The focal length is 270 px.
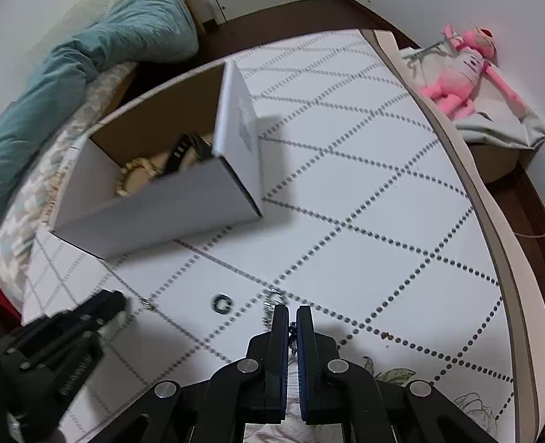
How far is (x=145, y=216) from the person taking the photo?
0.17 m

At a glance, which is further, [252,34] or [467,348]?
[252,34]

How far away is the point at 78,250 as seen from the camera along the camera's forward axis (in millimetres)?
251

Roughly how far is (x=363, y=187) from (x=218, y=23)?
222.6 centimetres

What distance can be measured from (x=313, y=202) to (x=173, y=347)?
0.14 metres

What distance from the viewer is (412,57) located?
551 millimetres

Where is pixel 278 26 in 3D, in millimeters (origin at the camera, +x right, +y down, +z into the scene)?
(14, -1207, 1325)

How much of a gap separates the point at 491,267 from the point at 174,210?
0.701ft

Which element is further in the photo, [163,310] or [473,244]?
[163,310]

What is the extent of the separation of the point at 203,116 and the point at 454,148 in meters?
0.23

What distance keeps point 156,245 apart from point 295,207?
0.397 ft

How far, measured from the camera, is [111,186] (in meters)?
0.26

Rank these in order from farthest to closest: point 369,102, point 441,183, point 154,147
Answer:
point 154,147 > point 369,102 > point 441,183

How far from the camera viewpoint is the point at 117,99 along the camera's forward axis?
26.98 inches

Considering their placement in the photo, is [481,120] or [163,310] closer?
[163,310]

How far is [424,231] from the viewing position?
5.99 inches

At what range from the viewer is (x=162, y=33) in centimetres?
76.7

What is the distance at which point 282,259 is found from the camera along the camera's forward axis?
0.17m

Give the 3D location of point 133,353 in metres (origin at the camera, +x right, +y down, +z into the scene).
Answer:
(-0.114, 0.102, 0.173)

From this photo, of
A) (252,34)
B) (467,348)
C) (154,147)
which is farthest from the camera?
(252,34)

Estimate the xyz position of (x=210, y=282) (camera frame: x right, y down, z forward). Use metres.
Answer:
(-0.044, 0.042, 0.182)

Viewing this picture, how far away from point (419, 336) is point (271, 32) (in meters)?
1.68

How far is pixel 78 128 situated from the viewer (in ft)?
1.58
